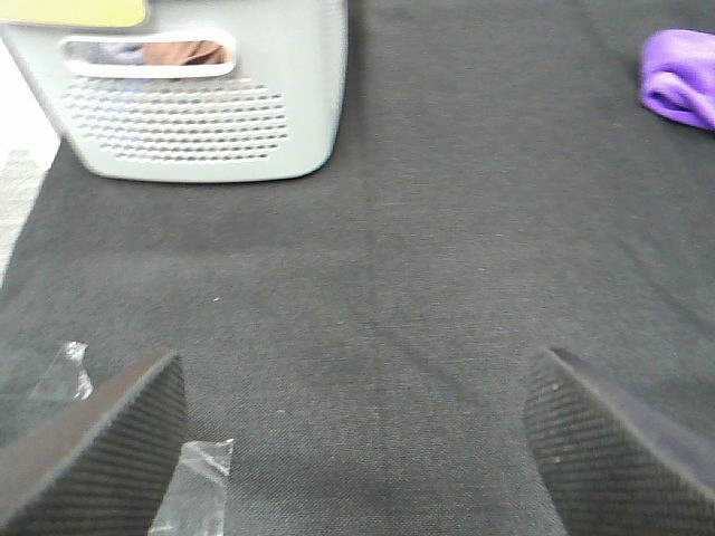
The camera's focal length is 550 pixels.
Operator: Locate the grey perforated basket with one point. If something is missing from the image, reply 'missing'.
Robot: <201, 112>
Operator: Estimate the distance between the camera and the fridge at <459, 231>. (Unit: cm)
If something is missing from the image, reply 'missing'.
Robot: missing
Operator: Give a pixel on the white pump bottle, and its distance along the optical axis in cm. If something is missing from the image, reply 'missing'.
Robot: missing
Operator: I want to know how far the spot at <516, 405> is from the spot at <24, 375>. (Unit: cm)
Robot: 34.1 centimeters
